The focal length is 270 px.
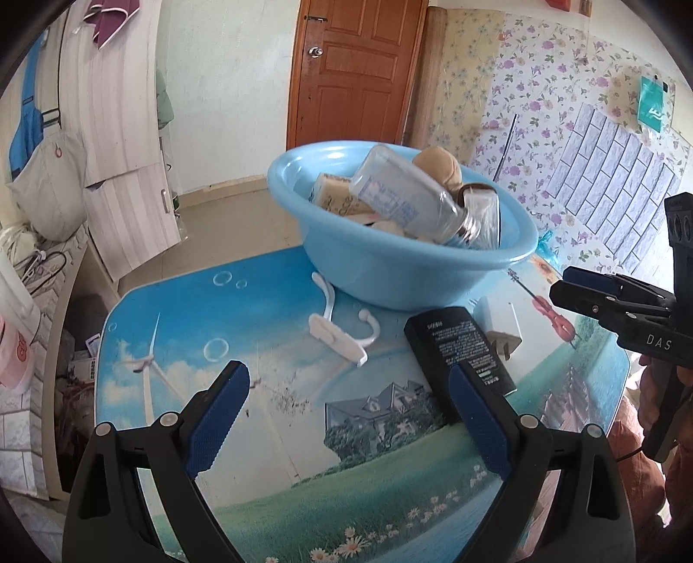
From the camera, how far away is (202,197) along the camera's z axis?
1333mm

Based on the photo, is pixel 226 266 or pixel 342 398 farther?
pixel 226 266

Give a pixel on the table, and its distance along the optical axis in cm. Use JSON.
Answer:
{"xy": [269, 433], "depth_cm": 14.3}

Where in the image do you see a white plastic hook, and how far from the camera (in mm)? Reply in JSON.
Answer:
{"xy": [336, 340], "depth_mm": 186}

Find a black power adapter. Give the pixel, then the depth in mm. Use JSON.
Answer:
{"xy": [459, 351], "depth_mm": 175}

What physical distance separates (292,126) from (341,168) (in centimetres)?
137.0

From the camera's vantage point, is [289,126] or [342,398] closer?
[342,398]

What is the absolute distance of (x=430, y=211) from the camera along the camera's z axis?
0.142 meters

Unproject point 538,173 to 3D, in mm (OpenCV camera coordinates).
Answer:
(1018, -621, 1052)

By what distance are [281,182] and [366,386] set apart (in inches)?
6.13

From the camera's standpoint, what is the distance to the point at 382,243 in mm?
136

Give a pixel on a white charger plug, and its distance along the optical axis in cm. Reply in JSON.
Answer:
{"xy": [498, 325], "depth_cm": 19.3}

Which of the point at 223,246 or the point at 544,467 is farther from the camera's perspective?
the point at 223,246

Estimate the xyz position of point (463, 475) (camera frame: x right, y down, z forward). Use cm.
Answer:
(7.4, 12.0, 12.9)

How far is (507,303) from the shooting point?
0.216 metres

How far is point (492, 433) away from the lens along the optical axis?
2.59 inches

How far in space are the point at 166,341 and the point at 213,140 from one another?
1.428 meters

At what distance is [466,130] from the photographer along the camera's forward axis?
4.416 feet

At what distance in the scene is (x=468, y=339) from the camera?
18.3 centimetres

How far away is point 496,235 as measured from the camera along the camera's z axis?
166 millimetres

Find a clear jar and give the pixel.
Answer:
[403,199]

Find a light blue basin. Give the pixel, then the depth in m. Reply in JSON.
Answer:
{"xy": [403, 277], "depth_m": 0.174}

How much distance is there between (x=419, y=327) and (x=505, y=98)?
5.305ft
